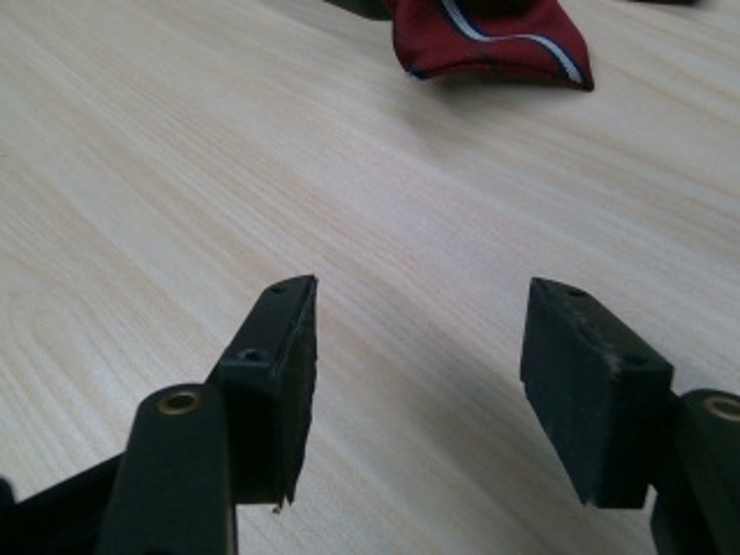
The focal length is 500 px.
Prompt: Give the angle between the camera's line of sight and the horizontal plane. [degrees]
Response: Around 65°

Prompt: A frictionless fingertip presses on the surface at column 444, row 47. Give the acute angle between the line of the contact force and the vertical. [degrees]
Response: Around 24°

